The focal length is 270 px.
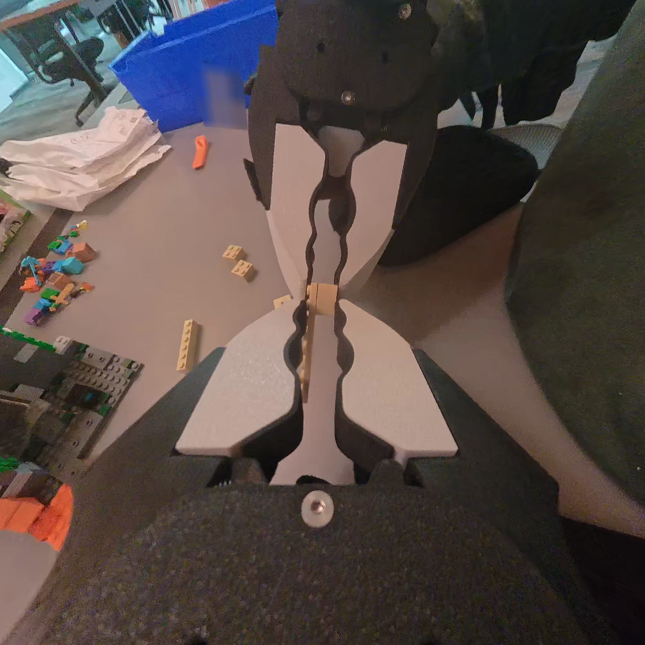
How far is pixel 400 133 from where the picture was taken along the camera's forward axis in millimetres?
136

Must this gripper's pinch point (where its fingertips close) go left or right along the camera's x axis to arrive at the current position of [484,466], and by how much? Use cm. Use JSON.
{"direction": "right", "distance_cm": 3.7}

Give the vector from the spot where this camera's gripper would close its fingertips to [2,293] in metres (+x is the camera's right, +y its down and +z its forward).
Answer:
(-0.415, -0.029, 0.208)

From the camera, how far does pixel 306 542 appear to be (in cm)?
4.5

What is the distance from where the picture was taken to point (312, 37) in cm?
12.3

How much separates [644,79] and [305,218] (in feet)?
0.555

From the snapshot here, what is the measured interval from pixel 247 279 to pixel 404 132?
0.593 ft

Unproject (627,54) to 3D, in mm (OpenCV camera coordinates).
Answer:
(153, -134, 135)

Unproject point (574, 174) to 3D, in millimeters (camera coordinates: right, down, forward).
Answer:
(145, -86, 156)

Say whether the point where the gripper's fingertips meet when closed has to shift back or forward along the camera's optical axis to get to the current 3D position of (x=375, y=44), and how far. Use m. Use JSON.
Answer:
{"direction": "back", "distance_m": 0.020}

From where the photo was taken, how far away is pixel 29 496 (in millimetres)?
199

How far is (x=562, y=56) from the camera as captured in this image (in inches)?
25.54

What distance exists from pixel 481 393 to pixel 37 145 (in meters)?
0.654

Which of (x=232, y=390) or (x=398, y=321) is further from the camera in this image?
(x=398, y=321)

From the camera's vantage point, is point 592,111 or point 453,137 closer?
point 592,111

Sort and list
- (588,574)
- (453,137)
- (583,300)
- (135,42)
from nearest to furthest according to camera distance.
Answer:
(588,574)
(583,300)
(453,137)
(135,42)

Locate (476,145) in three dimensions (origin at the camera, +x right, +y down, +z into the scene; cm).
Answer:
(14.9, -17.0, 26.1)

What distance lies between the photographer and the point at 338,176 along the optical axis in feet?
0.586

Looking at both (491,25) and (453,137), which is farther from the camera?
(453,137)

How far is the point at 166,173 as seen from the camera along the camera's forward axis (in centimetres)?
41.4

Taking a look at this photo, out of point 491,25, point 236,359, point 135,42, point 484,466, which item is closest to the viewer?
point 484,466

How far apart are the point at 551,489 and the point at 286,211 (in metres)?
0.201

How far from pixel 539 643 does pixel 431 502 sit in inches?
0.76

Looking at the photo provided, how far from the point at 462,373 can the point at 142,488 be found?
18.4 cm

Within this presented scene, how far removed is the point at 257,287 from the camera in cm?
26.2

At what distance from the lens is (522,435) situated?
15.9 centimetres

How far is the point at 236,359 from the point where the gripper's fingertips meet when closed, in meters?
0.065
